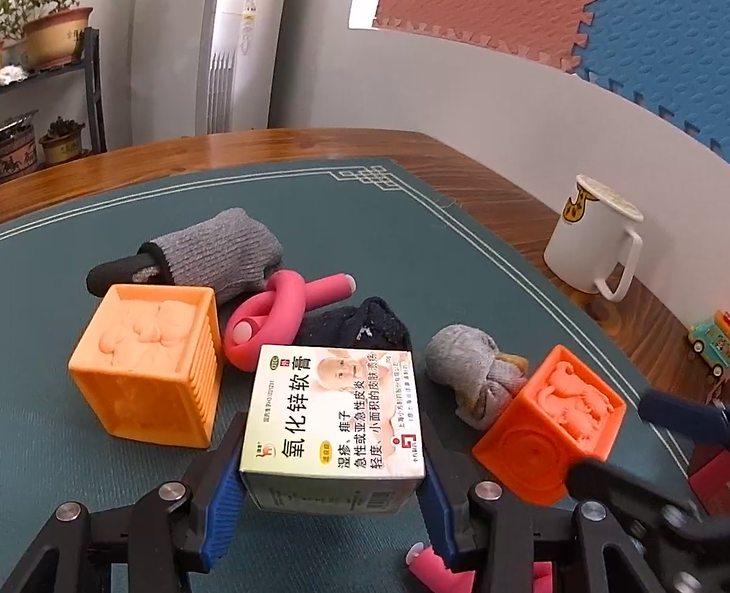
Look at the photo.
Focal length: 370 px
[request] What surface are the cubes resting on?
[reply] They are on a dark green covering on a wooden table.
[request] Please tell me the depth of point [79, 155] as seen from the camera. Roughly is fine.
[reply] The camera is 0.98 m from point [79, 155].
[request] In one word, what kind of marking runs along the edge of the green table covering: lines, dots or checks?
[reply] Lines
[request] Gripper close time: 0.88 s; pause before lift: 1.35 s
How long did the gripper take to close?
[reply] 0.88 s
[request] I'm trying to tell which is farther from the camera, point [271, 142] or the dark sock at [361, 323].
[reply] Point [271, 142], by depth.
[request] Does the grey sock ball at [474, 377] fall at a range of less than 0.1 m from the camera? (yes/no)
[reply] No.
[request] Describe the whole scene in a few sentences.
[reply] A gripper holds a small printed box over a table. Around it are two orange cubes with raised designs, pink bendy pieces and bundles of grey and black fabric. A white mug stands near the table's edge, with potted plants and coloured foam tiles in the background.
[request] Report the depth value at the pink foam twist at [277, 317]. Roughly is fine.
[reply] It's roughly 0.16 m from the lens.
